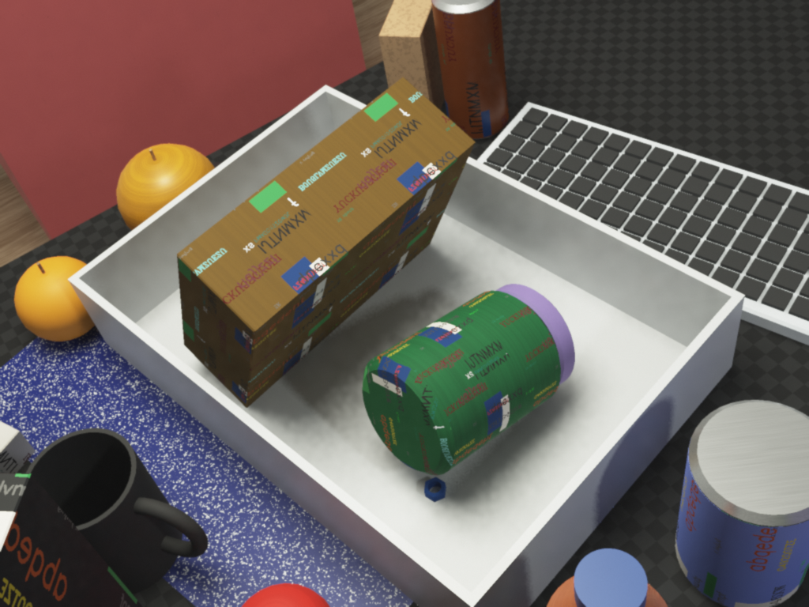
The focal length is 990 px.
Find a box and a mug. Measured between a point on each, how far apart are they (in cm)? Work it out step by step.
Box: pixel (318, 240), depth ≈ 59.5 cm
Mug: pixel (130, 524), depth ≈ 57.9 cm
Offset across the image ≈ 19.9 cm
Depth offset = 59.5 - 57.9 = 1.6 cm
Distance = √(offset across the image² + depth offset²) = √(19.9² + 1.6²) = 20.0 cm
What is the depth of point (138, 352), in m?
0.696
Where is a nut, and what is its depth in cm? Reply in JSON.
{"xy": [433, 484], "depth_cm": 63.6}
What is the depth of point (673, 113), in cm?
84.0
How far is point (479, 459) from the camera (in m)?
0.646
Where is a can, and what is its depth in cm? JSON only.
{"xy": [746, 504], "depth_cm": 48.6}
